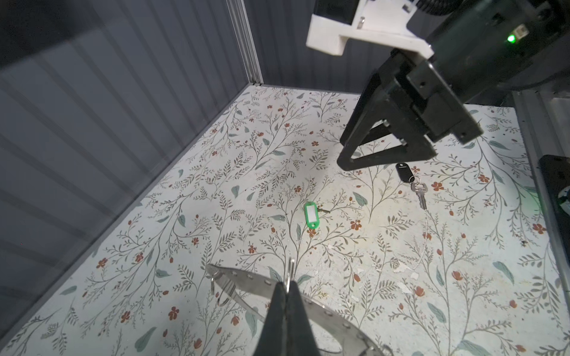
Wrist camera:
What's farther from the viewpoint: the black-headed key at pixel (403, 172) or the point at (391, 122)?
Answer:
The black-headed key at pixel (403, 172), by depth.
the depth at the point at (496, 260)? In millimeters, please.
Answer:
Around 278 mm.
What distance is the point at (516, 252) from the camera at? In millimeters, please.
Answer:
Roughly 279 mm.
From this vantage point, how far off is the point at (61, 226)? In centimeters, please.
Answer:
38.5 cm or so.
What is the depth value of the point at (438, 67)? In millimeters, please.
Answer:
Approximately 143 mm.
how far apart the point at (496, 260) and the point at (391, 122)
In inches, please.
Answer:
Roughly 11.1 in.
